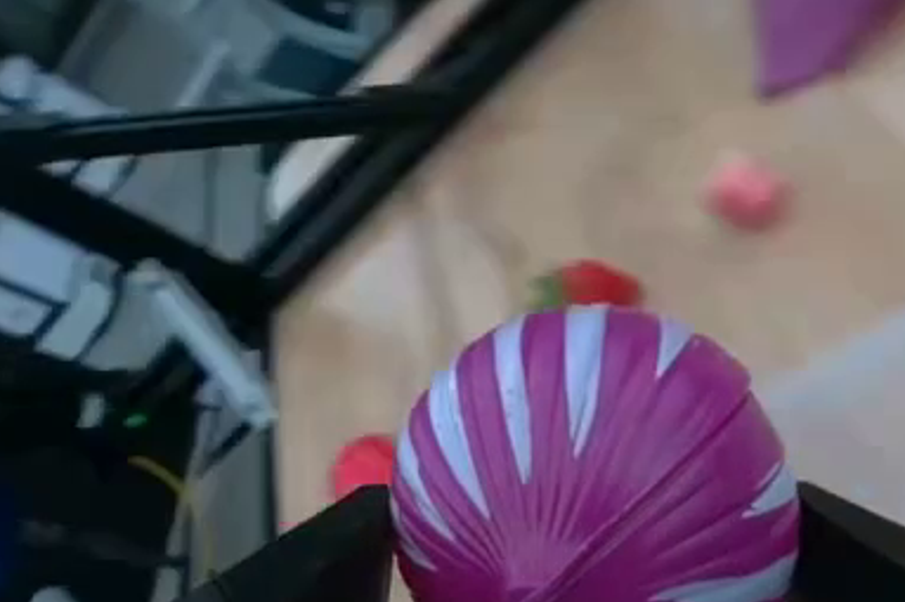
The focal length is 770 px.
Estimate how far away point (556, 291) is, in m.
0.390
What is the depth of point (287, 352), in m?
0.620
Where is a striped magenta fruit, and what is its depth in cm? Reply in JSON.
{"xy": [596, 508], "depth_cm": 8.6}
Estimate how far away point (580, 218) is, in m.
0.436
